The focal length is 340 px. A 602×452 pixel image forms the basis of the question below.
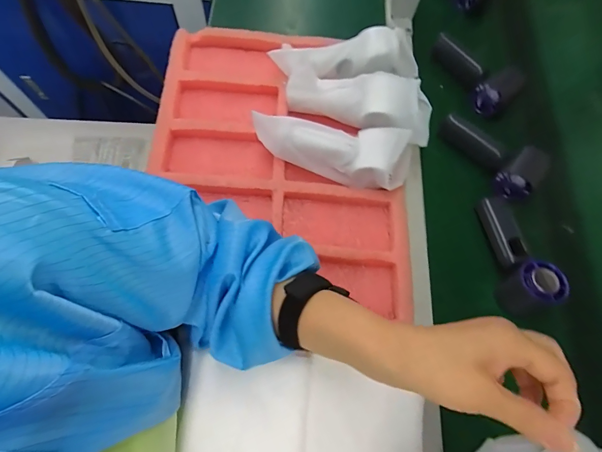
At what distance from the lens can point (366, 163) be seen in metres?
0.42

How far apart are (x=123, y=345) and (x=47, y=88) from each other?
97.7cm

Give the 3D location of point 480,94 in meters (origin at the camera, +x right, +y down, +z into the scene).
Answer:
(0.275, -0.202, 0.517)

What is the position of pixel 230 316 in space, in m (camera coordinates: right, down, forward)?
(-0.061, 0.078, 0.291)

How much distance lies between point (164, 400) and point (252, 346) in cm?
7.9

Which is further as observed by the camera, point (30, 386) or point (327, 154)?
point (327, 154)

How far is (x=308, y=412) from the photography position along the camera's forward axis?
348 millimetres

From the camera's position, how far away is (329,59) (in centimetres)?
47.3

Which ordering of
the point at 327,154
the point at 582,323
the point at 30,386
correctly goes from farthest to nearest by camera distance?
the point at 582,323, the point at 327,154, the point at 30,386

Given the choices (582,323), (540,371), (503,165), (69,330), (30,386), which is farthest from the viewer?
(582,323)

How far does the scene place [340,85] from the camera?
449 mm

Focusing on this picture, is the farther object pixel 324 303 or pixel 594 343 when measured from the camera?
pixel 594 343

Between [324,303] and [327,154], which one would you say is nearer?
[324,303]

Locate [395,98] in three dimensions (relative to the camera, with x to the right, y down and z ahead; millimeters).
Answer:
(120, -162, 429)

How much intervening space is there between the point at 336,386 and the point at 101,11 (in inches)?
32.08

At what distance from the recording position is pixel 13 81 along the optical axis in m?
0.84

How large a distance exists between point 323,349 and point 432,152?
1.202 feet

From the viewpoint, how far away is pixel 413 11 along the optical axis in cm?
56.1

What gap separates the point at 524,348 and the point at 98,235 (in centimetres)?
27.9

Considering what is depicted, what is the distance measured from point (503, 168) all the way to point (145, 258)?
18.22 inches

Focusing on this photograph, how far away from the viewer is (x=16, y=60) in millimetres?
804

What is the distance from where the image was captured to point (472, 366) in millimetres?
218

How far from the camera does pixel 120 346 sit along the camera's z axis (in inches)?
8.38
